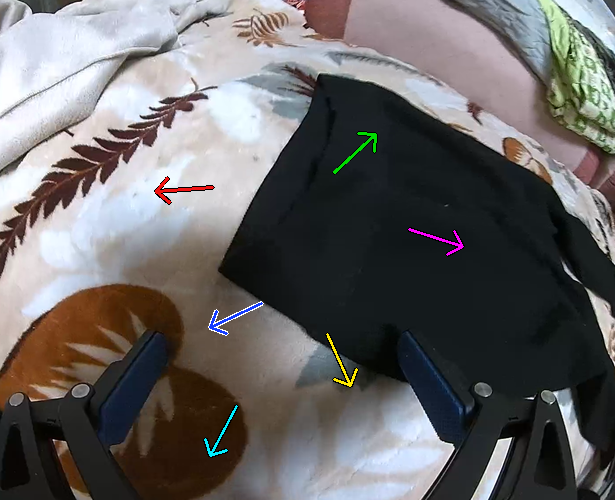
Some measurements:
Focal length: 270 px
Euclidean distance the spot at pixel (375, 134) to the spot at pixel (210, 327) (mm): 176
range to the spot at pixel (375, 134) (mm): 193
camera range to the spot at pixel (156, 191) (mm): 133
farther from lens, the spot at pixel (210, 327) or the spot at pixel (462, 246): spot at pixel (462, 246)
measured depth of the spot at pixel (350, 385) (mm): 113
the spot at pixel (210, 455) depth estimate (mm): 83
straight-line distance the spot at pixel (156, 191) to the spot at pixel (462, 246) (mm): 183
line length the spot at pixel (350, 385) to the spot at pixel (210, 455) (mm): 69
